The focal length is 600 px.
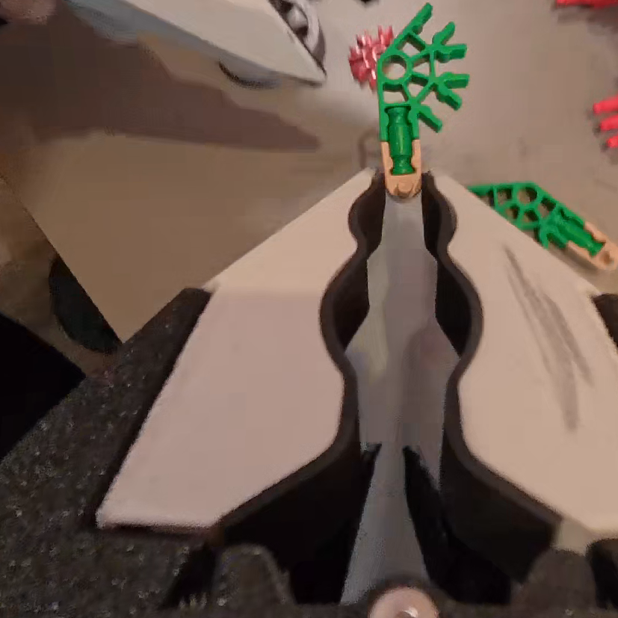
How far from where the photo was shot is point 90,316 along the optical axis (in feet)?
3.377

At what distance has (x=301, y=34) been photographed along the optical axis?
21.3cm

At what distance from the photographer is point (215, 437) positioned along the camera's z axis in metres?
0.077

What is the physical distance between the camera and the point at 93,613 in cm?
6.4

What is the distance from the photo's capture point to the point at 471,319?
94mm

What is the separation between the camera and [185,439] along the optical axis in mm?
78
